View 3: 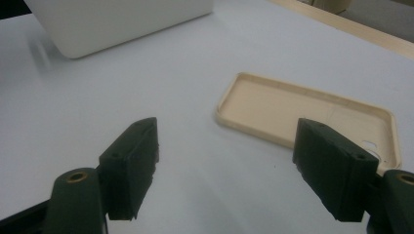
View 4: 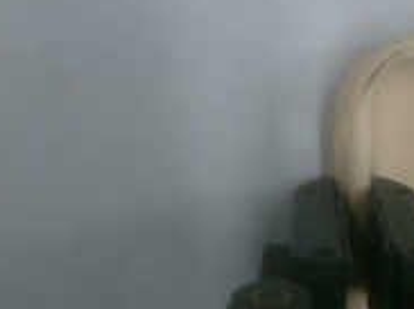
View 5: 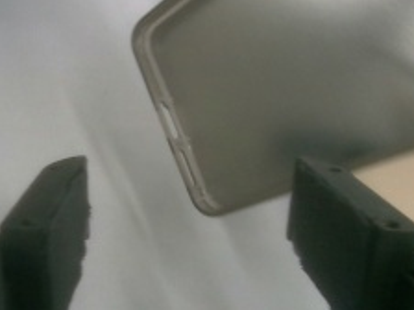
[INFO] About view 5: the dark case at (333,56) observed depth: 6 inches
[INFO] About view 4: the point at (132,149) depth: 4 inches
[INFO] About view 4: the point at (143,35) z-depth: 4 inches
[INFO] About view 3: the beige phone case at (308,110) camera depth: 9 inches
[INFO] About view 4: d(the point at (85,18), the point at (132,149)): 1 inch
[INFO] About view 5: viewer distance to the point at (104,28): 9 inches
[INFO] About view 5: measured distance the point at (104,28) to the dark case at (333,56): 6 inches
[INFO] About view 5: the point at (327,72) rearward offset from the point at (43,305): 3 inches
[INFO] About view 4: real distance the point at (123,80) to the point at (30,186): 1 inch
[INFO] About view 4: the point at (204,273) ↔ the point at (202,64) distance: 2 inches
